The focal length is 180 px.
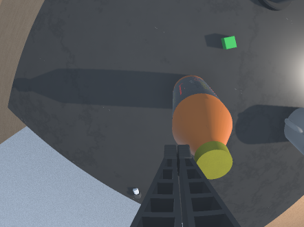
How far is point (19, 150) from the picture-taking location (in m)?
0.52

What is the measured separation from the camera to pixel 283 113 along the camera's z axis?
1.065 feet

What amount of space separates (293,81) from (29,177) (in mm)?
783

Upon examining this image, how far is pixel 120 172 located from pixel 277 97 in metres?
0.40

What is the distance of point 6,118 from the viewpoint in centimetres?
135.9

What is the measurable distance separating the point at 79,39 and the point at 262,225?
31.10 inches

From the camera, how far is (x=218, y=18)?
10.91 inches

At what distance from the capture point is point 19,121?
1.34 metres

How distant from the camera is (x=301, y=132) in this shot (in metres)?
0.26

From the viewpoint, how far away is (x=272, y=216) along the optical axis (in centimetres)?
45.5

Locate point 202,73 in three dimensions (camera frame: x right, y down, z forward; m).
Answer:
(0.094, -0.075, 0.318)

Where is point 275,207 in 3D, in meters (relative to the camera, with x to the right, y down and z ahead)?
(0.397, 0.319, 0.436)

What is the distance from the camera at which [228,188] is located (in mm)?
414

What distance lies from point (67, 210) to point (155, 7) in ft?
1.99

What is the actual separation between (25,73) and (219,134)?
0.45m

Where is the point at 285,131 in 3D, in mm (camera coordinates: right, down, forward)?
(306, 48, 331)

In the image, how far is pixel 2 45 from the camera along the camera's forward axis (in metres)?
1.09
